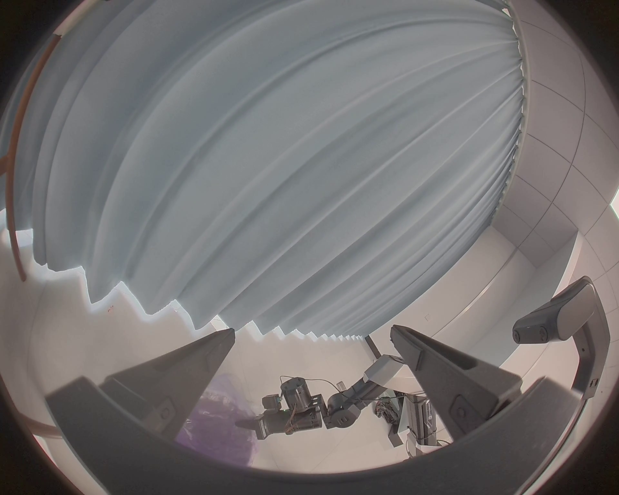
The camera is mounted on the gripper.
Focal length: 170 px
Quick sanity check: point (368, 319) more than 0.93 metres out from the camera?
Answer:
yes
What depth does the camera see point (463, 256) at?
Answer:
2.01 metres
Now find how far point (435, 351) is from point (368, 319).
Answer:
1.84 metres
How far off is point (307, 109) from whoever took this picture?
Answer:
0.28 metres
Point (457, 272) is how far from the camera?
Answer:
1.99 metres
